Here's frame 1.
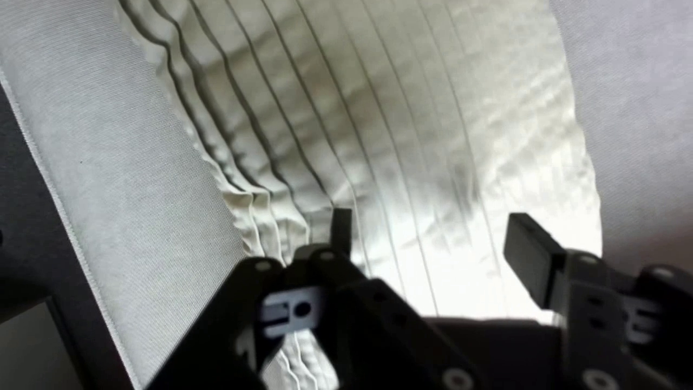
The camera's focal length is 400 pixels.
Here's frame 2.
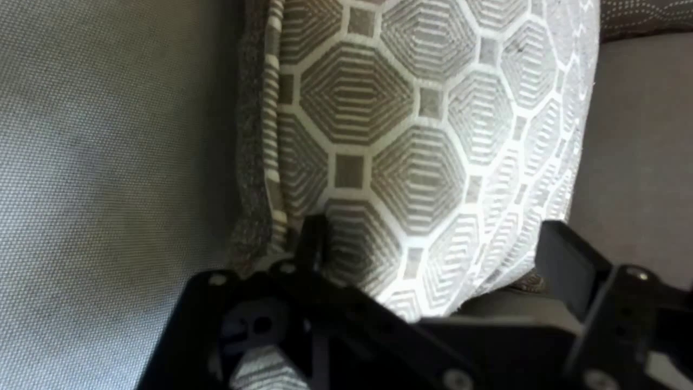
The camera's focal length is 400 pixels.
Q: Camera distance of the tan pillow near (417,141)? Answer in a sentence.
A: The estimated depth of the tan pillow near (417,141) from the camera is 167 millimeters.
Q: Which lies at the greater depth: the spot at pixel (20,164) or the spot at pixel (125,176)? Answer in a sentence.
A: Between the spot at pixel (20,164) and the spot at pixel (125,176), the more distant from the lens is the spot at pixel (125,176).
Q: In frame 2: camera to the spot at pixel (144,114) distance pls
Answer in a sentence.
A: Looking through the camera, the spot at pixel (144,114) is about 203 millimeters away.
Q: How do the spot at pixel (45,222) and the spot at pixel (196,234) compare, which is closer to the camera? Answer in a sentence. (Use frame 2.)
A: Of the spot at pixel (45,222) and the spot at pixel (196,234), the shallower in depth is the spot at pixel (45,222).
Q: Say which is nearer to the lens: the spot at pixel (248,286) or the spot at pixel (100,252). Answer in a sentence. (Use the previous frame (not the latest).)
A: Between the spot at pixel (248,286) and the spot at pixel (100,252), the lens is nearest to the spot at pixel (248,286).
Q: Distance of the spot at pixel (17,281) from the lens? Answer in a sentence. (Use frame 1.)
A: The distance between the lens and the spot at pixel (17,281) is 890 millimeters.
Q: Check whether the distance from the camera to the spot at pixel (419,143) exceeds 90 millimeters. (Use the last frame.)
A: Yes.
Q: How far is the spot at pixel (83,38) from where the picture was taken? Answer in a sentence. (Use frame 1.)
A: From where the picture was taken, the spot at pixel (83,38) is about 289 millimeters away.
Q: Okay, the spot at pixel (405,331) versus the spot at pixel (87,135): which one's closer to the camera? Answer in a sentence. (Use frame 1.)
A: Weighing the spot at pixel (405,331) against the spot at pixel (87,135) for camera distance, the nearer is the spot at pixel (405,331).
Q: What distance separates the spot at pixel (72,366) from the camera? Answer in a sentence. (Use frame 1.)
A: Measured from the camera, the spot at pixel (72,366) is 922 millimeters away.
